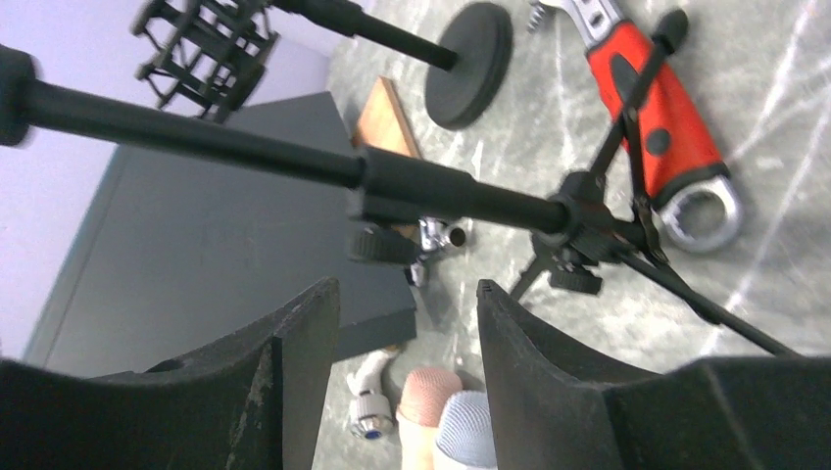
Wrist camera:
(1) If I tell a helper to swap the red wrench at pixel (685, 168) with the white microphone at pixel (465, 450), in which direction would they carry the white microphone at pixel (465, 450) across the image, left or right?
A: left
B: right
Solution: B
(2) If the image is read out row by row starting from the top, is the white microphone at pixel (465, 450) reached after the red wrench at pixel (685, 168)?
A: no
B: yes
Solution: B
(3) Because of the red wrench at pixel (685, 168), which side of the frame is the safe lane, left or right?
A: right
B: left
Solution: B
